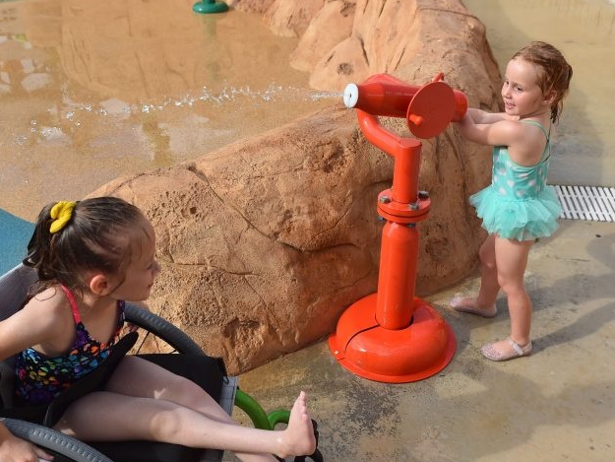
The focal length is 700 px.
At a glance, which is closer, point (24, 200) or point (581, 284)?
point (581, 284)

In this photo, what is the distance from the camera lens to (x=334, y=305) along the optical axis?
2.65m

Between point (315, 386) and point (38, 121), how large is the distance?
351 centimetres

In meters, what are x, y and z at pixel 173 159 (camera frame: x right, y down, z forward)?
(-0.86, -0.46, 4.46)

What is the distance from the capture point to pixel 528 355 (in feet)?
8.42

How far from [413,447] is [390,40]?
2.98 m

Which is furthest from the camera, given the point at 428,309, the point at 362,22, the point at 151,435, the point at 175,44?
the point at 175,44

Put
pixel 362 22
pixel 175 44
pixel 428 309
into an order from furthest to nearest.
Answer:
pixel 175 44, pixel 362 22, pixel 428 309

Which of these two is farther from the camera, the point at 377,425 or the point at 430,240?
the point at 430,240

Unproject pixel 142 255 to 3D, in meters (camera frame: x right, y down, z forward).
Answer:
(-0.36, 0.05, 1.52)

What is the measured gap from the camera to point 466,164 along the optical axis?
2982mm

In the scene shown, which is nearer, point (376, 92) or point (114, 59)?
point (376, 92)

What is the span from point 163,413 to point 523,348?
4.89 feet

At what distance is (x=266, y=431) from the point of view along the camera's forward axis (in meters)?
1.54

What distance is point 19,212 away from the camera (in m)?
3.87

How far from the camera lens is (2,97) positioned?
18.0 feet

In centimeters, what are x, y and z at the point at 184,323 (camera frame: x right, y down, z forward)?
(-42, 32, 236)

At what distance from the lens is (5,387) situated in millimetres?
1609

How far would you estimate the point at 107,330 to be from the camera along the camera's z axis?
170 centimetres

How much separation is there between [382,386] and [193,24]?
5.91m

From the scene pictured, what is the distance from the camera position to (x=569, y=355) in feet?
8.45

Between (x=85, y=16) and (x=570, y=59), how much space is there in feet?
16.7

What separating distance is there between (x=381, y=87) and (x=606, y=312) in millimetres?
1439
